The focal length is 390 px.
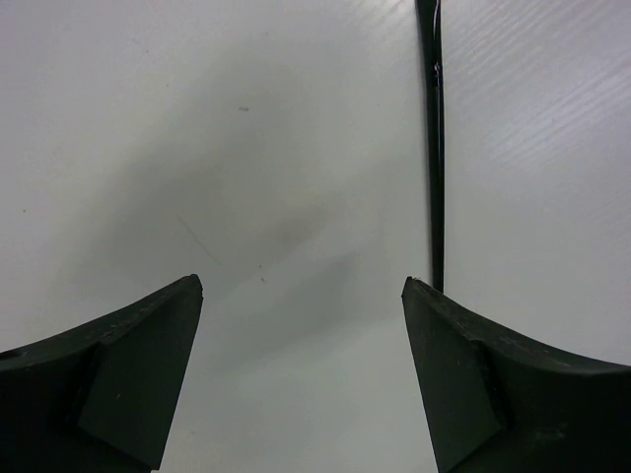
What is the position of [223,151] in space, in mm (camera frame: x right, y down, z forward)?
(-47, -42, 188)

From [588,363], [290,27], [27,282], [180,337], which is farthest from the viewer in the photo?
[27,282]

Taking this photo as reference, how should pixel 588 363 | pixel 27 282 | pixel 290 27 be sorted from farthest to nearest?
1. pixel 27 282
2. pixel 290 27
3. pixel 588 363

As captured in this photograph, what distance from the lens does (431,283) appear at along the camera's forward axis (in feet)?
0.708

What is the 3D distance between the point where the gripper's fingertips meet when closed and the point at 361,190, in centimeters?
6.7

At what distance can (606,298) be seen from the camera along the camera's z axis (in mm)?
215

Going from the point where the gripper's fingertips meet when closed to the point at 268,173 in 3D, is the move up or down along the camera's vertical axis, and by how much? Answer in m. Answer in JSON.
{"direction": "up", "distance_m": 0.050}

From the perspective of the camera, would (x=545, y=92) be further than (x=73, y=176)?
No

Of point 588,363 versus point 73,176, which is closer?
point 588,363

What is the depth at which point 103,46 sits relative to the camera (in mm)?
169

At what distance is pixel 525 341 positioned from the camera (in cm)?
8.6

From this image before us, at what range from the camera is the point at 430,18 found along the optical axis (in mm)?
157

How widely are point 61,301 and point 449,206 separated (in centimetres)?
23.2

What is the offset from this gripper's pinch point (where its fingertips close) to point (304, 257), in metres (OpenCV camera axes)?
(-0.001, -0.007, 0.063)

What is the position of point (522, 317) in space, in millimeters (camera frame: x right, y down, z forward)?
(118, 47, 223)

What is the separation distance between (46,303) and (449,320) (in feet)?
0.793

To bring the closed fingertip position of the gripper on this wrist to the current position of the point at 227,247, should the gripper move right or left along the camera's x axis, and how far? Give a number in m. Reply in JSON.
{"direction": "left", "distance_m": 0.044}

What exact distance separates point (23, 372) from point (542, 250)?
22.0 centimetres

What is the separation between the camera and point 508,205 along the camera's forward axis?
0.193 meters

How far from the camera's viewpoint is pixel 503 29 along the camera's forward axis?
15.9 centimetres

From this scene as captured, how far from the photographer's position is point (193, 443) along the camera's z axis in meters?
0.288

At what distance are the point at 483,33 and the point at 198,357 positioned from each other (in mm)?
236

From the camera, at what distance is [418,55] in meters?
0.165

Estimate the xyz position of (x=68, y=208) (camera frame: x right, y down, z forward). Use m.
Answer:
(-0.134, -0.015, 0.204)

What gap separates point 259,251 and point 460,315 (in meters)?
0.130

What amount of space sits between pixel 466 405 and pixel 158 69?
0.177m
